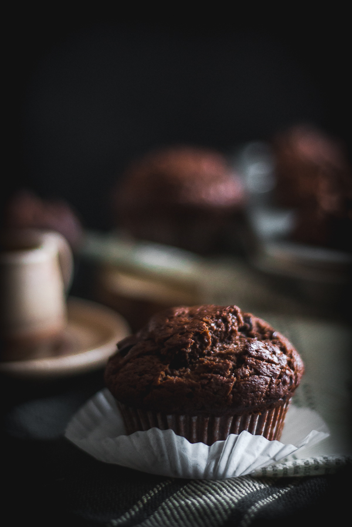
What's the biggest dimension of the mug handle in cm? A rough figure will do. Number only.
3
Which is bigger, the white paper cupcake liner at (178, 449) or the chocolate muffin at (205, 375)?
white paper cupcake liner
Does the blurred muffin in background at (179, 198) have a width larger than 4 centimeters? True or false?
true
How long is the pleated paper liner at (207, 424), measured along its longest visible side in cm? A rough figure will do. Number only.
6
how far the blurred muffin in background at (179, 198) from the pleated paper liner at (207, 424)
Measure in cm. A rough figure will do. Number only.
26
